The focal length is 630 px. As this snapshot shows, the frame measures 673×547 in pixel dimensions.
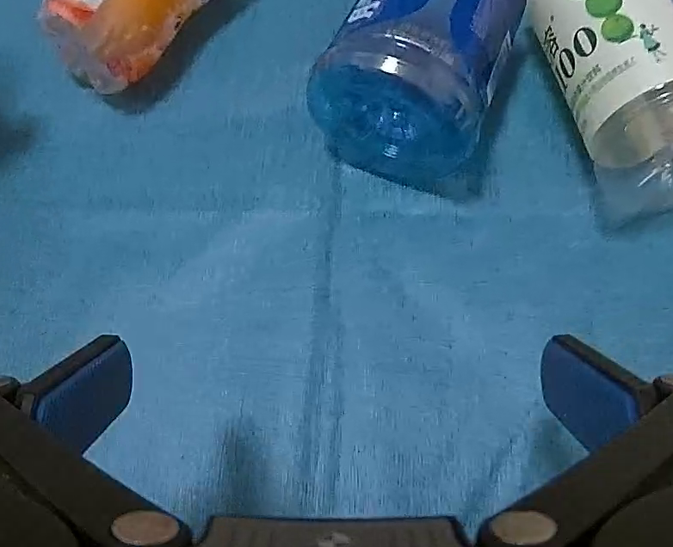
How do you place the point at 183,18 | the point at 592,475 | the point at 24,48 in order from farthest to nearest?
the point at 24,48, the point at 183,18, the point at 592,475

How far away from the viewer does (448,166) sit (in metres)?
0.235

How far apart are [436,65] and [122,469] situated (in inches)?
7.17

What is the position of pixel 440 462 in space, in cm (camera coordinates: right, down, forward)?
(3.6, 6.7, 21.6)

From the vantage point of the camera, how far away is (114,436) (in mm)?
227

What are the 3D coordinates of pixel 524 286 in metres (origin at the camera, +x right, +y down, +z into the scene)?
(0.071, 0.006, 0.236)

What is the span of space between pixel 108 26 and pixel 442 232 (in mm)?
160

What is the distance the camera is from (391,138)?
0.233m

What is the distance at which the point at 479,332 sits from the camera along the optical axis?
9.13 inches

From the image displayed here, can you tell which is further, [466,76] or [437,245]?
[437,245]

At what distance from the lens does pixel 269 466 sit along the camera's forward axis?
0.722 ft

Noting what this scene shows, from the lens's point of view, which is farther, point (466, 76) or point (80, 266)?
point (80, 266)

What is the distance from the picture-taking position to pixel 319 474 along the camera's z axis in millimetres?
218

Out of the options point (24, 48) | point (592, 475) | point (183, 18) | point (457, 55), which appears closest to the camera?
point (592, 475)

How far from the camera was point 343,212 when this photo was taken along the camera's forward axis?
0.253 metres

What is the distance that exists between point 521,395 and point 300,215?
0.360ft

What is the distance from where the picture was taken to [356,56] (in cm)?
20.6

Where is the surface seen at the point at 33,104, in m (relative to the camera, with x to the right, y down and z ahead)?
(-0.151, -0.081, 0.287)

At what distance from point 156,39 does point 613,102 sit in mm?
189

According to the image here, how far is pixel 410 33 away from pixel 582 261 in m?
0.109

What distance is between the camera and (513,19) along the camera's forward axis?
234 millimetres

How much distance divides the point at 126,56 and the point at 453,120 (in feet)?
0.464

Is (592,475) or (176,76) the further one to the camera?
(176,76)
